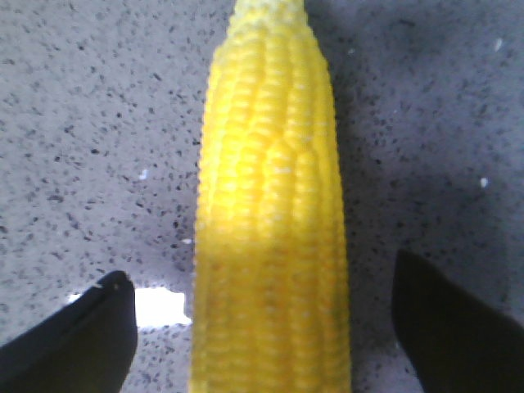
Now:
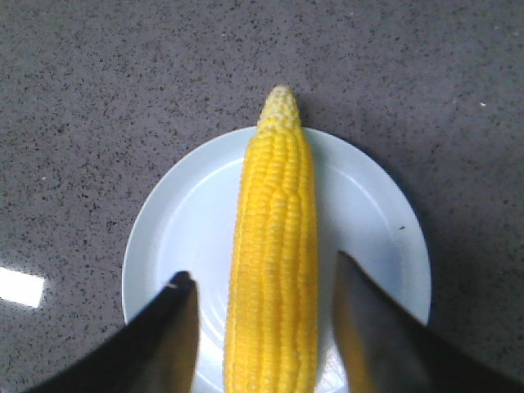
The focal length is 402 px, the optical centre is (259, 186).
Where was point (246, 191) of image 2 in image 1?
moved
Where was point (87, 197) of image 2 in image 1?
out of view
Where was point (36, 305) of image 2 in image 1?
out of view
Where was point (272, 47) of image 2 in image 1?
out of view
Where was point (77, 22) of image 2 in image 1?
out of view
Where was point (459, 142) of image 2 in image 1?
out of view
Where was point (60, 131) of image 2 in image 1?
out of view
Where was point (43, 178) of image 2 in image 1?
out of view
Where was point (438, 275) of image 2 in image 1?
out of view
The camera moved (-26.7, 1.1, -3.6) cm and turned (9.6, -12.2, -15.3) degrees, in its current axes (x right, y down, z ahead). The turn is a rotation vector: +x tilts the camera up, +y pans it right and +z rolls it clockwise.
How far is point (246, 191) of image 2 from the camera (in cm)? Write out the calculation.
In image 1: it moved, so can't triangulate
Depth by eye ≈ 22.5 cm
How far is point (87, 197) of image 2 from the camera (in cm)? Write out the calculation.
In image 1: out of view, so can't triangulate
Depth by eye ≈ 30.2 cm
